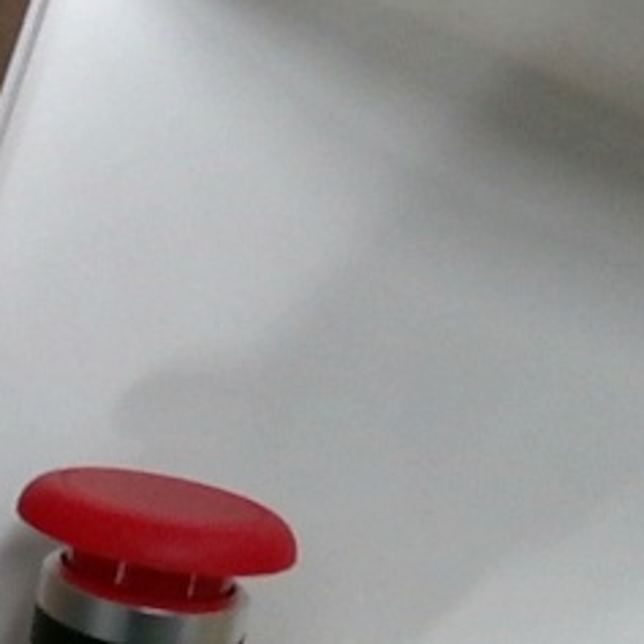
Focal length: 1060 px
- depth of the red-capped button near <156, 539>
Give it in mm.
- 143 millimetres
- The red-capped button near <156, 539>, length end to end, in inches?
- 1.5 inches
